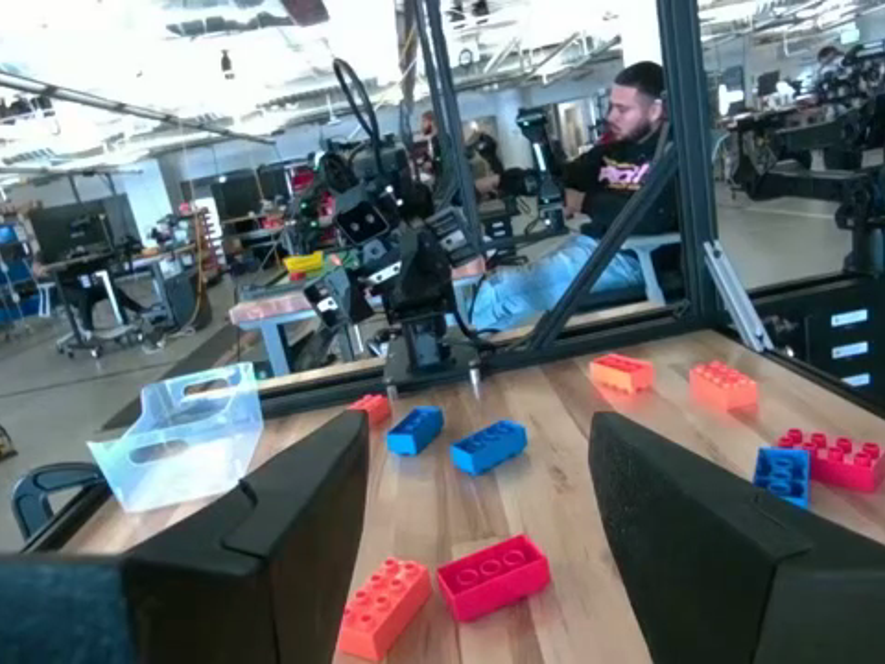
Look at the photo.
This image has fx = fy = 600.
Q1. Splitting the picture with one vertical line so the blue brick at (782,463) and the blue block at (495,443) land on different sides, which side gets the blue block at (495,443): right or left?
A. left B. right
A1. A

Q2. Rotate this picture by 180°. Which side is the blue block at (495,443) on relative to the blue brick at (782,463), left or right?
A. left B. right
A2. B

Q3. If the robot must leave behind whichever item appears nearer the top of the photo, which of the red block at (498,574) or the blue brick at (782,463) does it take?
A. the red block B. the blue brick
A3. A

Q4. Suppose a depth sensor's output is colored so far things are bright and near things are dark. Which of the blue block at (495,443) or the red block at (498,574) shows up brighter?
A. the red block B. the blue block
A4. B

